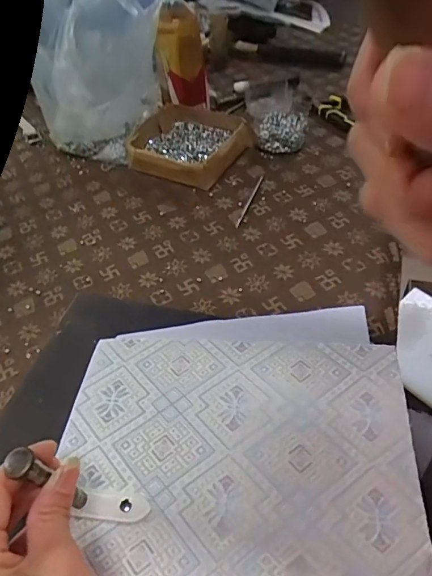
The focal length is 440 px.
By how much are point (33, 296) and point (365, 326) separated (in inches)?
13.37

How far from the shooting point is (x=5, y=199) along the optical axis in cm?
57.8

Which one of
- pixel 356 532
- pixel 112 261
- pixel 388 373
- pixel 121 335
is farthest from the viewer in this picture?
pixel 112 261

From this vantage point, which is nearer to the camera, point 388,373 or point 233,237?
point 388,373

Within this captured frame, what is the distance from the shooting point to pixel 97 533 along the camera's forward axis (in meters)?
0.302

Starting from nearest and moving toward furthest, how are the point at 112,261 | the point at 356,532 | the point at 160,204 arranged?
the point at 356,532, the point at 112,261, the point at 160,204

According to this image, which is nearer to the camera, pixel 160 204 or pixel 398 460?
pixel 398 460

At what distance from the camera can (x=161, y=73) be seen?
61.5 cm

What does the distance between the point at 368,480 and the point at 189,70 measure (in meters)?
0.552

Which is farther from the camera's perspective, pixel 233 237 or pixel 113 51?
pixel 113 51

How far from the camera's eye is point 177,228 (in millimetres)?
516

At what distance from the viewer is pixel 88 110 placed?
561 mm

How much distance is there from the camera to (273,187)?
1.790 ft

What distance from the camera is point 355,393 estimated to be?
351 millimetres

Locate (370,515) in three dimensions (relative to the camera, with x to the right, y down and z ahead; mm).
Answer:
(105, 154, 296)

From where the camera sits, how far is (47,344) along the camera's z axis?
1.388 ft

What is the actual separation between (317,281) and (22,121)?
1.753 ft

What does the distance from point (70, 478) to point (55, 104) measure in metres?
0.472

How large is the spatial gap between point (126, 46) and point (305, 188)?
288 millimetres

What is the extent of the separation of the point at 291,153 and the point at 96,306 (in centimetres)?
32.8

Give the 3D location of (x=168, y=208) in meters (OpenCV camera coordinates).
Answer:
(-0.058, -0.098, 0.539)

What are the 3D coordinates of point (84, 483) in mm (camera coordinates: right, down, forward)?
(-97, 145, 324)

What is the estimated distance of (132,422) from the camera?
0.352m
